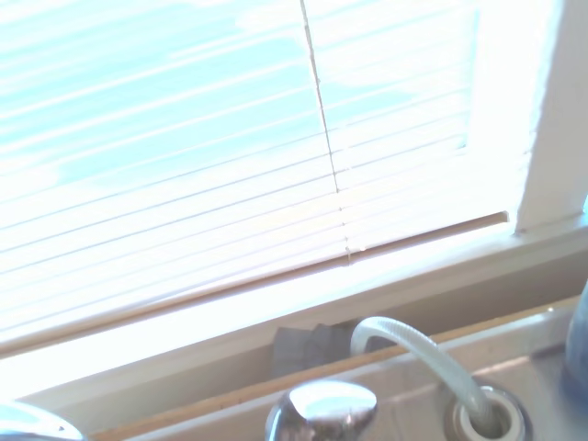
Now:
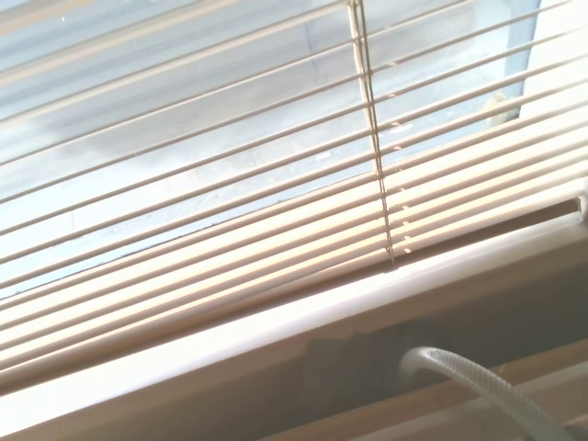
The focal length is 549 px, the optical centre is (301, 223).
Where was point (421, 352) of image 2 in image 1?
[369, 322]
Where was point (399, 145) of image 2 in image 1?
[350, 150]
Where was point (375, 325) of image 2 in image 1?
[336, 316]
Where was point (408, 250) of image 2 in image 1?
[363, 248]
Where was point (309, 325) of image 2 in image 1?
[278, 312]
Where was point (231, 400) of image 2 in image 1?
[208, 381]
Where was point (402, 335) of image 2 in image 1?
hidden
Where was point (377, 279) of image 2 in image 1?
[336, 272]
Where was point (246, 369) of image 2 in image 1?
[222, 351]
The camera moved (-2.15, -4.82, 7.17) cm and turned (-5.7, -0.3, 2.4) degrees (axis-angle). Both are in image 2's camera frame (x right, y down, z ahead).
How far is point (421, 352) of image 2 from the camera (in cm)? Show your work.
Match in image 1: (369, 322)
Lens distortion: small
Corrected for the turn = (369, 322) rotated by (5.7, 0.3, -2.4) degrees = (374, 264)
Parallax in y = 264 - 352 = -88 px
Pixels from centre = 264 - 223 = 41 px
Depth = (focal length · move down - pixels from centre · move ahead) / parallax = (549 · (-4.82) - 41 · 7.17) / (-88) = (-2646.18 - 293.97) / (-88) = -2940.15 / (-88) = 33.4 cm
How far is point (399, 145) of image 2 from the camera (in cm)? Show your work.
Match in image 1: (350, 150)
Lens distortion: small
Corrected for the turn = (350, 150) rotated by (5.7, 0.3, -2.4) degrees = (350, 91)
Parallax in y = 91 - 145 = -54 px
Pixels from centre = 91 - 223 = -132 px
Depth = (focal length · move down - pixels from centre · move ahead) / parallax = (549 · (-4.82) - (-132) · 7.17) / (-54) = (-2646.18 - (-946.44)) / (-54) = -1699.74 / (-54) = 31.5 cm
